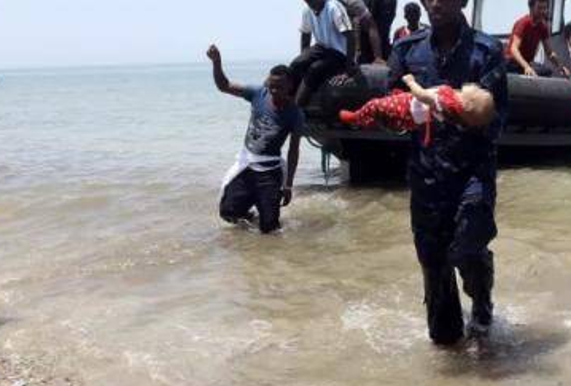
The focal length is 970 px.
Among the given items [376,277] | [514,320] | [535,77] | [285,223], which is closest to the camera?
[514,320]

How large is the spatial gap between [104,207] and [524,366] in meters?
6.17

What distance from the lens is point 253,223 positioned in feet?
26.8

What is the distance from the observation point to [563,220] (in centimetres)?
758

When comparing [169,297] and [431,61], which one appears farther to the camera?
[169,297]

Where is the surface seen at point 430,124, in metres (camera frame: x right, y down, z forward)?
(0.62, -0.29, 4.11)

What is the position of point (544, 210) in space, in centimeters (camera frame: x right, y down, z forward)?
(219, 15, 804)

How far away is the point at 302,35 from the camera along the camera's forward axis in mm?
8934

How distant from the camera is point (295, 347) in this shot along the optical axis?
15.3 feet

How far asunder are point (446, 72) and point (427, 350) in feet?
4.27

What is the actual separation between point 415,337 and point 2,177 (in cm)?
923

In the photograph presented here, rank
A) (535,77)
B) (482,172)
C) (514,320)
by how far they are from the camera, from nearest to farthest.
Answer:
1. (482,172)
2. (514,320)
3. (535,77)

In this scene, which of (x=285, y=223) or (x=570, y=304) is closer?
(x=570, y=304)

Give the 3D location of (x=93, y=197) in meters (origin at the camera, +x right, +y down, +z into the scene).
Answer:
(-2.00, 0.05, 10.29)

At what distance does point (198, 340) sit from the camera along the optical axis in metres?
4.83

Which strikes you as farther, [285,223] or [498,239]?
[285,223]

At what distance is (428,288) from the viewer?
444 cm

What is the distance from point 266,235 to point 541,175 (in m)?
3.45

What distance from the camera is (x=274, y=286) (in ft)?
19.4

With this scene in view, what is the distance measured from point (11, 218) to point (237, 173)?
249 cm

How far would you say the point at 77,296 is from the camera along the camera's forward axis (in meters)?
5.87

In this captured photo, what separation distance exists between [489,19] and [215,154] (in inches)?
203

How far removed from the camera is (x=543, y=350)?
14.6 ft
